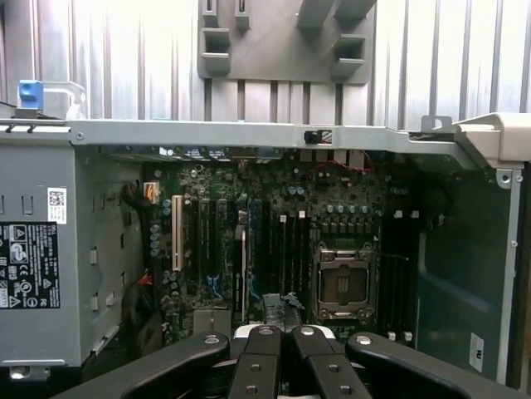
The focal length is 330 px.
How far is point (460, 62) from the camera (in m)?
0.408
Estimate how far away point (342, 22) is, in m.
0.390
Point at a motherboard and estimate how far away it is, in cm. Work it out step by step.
Location: (290, 226)
Edge pixels: (150, 249), (396, 242)
Size in pixels = sqrt((396 - 150)^2 + (249 - 242)^2) = 246 px
Actual size ≈ 29.2 cm
Depth = focal length * actual size / size in pixels = 330 * 29.2 / 246 = 39.2 cm
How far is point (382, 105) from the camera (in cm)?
40.6
